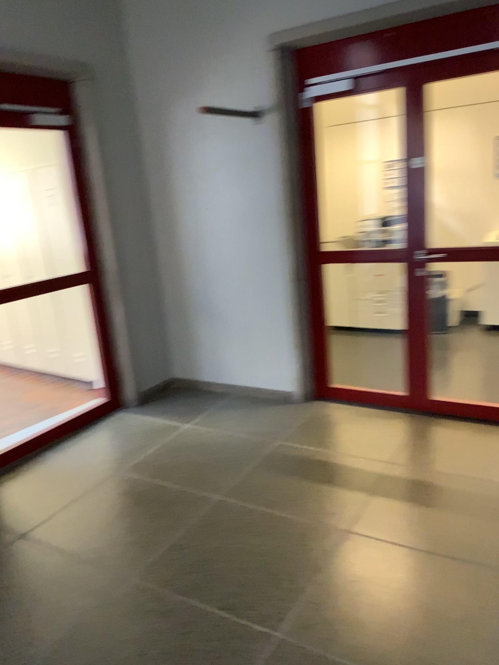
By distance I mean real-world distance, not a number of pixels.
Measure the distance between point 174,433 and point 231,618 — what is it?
1787 mm

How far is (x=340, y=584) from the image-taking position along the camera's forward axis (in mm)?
2191

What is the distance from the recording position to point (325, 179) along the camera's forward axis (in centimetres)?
367

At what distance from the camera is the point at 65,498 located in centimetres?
300

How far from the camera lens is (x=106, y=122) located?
13.0ft

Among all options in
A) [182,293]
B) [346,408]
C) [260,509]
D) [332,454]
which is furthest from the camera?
[182,293]

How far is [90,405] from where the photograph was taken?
163 inches

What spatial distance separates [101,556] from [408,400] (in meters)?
2.17

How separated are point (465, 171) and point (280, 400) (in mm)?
2012

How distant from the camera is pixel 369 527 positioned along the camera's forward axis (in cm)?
253

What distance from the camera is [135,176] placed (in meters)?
4.20

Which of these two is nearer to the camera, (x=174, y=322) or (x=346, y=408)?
(x=346, y=408)

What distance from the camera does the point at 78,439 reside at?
3775mm

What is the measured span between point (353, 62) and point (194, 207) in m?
1.50

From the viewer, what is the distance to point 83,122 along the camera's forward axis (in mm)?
3863

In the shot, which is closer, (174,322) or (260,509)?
(260,509)

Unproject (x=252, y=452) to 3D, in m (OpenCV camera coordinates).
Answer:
(0.02, 0.78, 3.38)

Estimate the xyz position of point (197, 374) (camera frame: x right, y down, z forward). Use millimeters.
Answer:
(-418, 402, 4539)

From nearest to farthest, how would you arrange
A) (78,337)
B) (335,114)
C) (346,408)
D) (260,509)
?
(260,509), (335,114), (346,408), (78,337)

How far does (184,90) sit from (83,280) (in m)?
1.54

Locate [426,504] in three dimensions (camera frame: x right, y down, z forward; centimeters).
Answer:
(86, 86, 266)

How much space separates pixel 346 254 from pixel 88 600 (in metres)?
2.52

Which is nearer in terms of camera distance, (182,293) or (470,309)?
(470,309)
